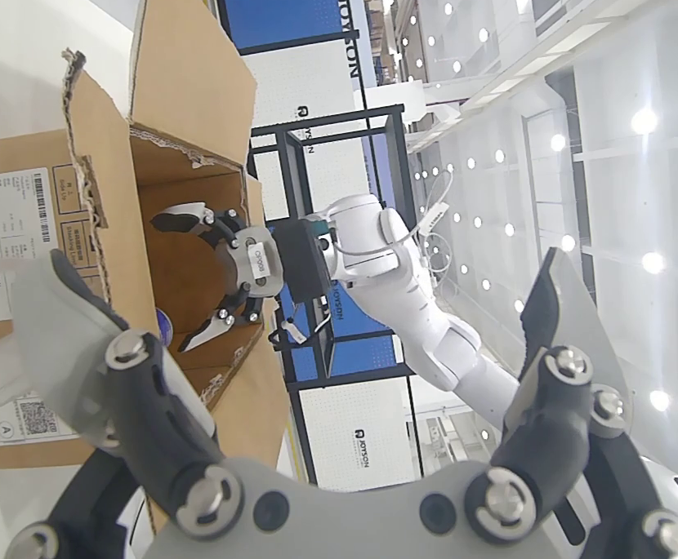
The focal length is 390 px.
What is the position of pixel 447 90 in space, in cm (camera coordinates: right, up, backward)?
(156.6, 272.4, -533.0)

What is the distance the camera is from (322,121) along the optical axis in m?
1.053

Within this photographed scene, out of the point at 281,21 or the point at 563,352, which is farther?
the point at 281,21

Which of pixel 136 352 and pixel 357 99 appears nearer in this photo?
pixel 136 352

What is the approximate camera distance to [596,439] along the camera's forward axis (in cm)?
7.9

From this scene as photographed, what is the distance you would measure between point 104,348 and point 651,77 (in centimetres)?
553.6

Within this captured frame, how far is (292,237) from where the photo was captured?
1.070 ft

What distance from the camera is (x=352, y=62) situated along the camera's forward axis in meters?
2.921

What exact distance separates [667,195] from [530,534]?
209.52 inches

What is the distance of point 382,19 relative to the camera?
5486mm

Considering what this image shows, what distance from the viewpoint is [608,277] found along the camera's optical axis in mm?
4654

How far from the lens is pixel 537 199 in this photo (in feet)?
17.693

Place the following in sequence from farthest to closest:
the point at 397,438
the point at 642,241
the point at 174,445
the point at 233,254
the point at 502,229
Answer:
the point at 502,229 > the point at 642,241 > the point at 397,438 > the point at 233,254 > the point at 174,445

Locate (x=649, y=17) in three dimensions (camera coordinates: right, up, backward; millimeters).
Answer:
(3390, 2837, -3661)

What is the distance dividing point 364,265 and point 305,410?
3.153m

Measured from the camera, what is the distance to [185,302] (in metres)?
0.541

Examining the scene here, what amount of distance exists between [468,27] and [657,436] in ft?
19.516

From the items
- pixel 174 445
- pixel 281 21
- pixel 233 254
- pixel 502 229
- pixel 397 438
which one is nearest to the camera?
pixel 174 445

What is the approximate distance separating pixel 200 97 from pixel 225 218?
0.387 feet

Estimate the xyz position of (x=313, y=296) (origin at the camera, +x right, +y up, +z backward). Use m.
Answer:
(-0.021, -0.014, -0.326)

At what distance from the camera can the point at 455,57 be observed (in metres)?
5.700

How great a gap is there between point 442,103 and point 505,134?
3.517ft

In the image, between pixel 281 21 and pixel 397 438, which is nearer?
pixel 281 21
